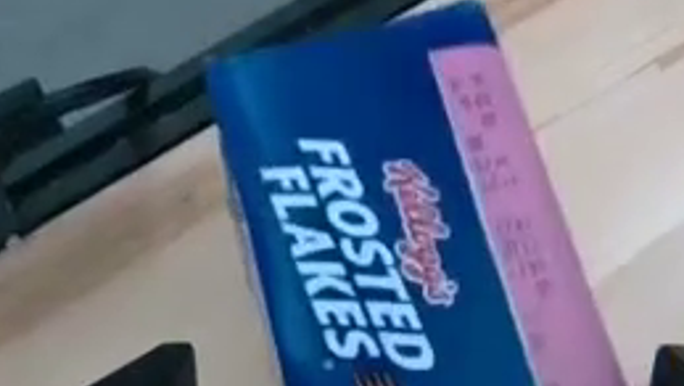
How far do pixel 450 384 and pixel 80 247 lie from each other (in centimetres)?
15.9

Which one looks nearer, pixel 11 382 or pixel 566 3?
pixel 11 382

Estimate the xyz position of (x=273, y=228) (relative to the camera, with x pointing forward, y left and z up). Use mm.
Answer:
(104, 8, -4)

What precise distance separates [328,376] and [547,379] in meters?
0.03

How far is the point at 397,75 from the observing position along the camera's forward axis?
11.1 centimetres

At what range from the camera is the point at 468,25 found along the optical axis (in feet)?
0.38

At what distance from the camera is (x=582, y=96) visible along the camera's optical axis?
0.26 m

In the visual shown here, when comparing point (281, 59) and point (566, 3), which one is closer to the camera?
point (281, 59)

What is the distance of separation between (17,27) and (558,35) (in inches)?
40.34

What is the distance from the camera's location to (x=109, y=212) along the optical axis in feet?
0.78

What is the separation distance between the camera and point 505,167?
4.22 inches

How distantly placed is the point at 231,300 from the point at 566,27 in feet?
0.43

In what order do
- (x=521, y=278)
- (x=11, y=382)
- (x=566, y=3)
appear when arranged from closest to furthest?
(x=521, y=278), (x=11, y=382), (x=566, y=3)

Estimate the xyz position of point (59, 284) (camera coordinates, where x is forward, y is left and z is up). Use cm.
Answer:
(22.8, 7.6, -2.5)

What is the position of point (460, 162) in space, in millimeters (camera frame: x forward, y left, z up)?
(107, -15, 4)

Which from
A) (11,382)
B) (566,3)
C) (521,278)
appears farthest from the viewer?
(566,3)

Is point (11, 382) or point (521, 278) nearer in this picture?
point (521, 278)

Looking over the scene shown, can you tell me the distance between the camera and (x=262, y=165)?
0.349ft

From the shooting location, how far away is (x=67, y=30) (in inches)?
45.04

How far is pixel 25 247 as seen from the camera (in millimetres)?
232

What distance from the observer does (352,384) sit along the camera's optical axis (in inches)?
3.83

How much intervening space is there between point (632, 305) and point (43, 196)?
0.16m

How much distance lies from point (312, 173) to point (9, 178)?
157 millimetres
